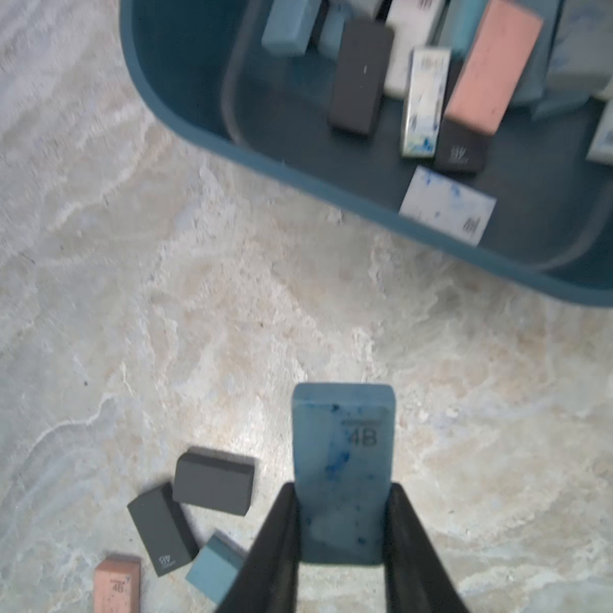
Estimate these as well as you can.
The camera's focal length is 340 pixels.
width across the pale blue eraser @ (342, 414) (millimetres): 24
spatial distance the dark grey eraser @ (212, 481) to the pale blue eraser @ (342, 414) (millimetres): 155
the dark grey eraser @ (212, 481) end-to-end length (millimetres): 46
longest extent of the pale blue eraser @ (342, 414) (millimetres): 44
